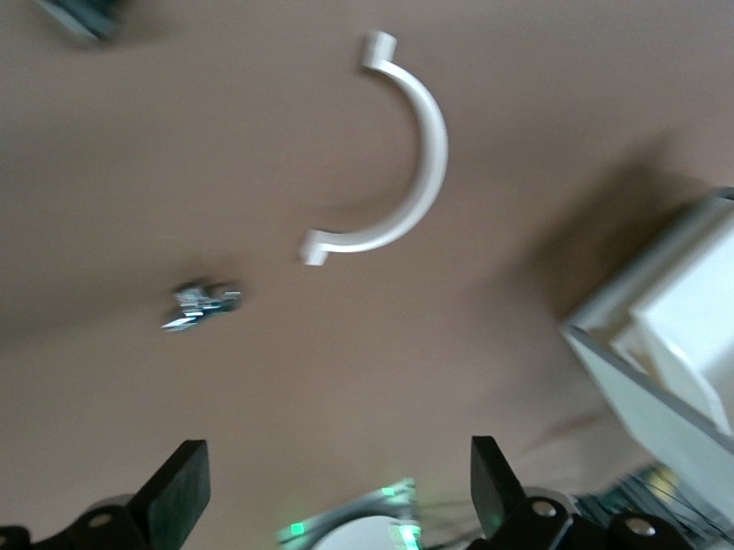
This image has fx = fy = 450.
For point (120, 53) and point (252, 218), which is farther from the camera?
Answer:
Point (252, 218)
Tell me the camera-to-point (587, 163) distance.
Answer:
Approximately 47.6 centimetres
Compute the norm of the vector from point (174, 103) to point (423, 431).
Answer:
Approximately 47.2 centimetres
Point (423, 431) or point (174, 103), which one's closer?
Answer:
Point (174, 103)
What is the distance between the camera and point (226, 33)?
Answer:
Approximately 31.0 centimetres
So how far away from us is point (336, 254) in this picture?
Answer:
Approximately 42.1 centimetres
